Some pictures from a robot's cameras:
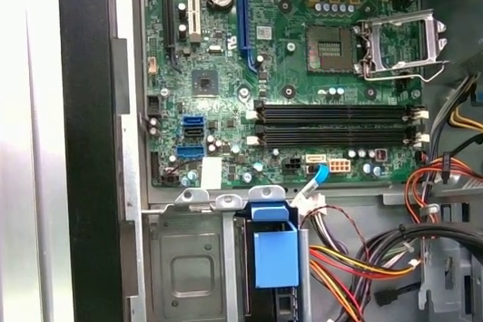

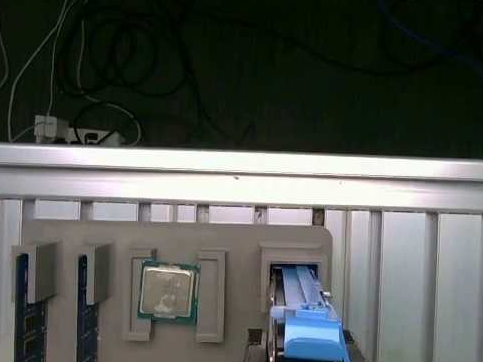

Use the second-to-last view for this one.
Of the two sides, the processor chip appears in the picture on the right.
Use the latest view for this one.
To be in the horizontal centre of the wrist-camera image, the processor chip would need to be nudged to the right.
